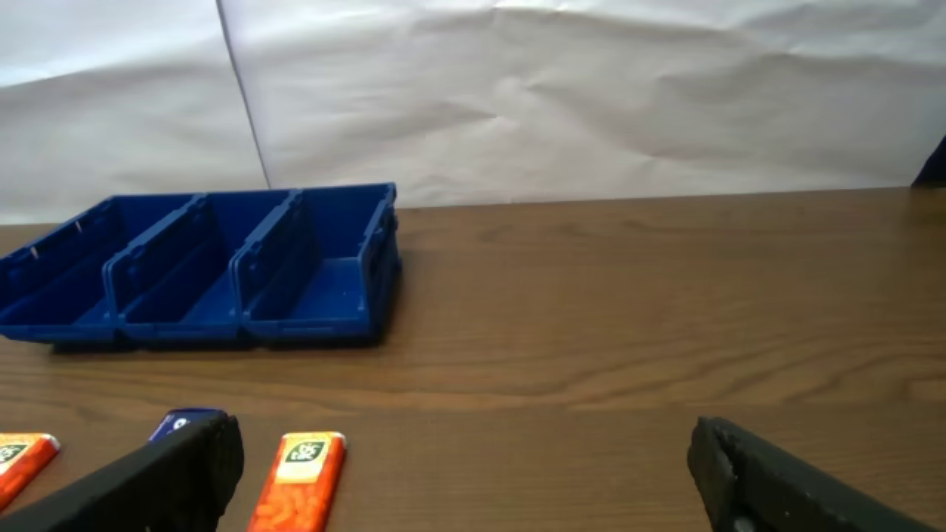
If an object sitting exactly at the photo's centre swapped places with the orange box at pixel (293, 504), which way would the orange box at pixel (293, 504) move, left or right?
right
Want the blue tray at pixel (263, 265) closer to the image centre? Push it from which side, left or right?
left
